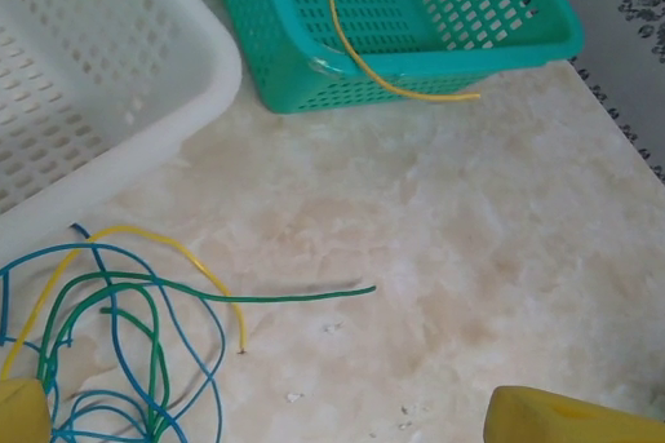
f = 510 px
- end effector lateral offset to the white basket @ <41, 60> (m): left: 0.14
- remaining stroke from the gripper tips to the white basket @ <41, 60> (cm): 26
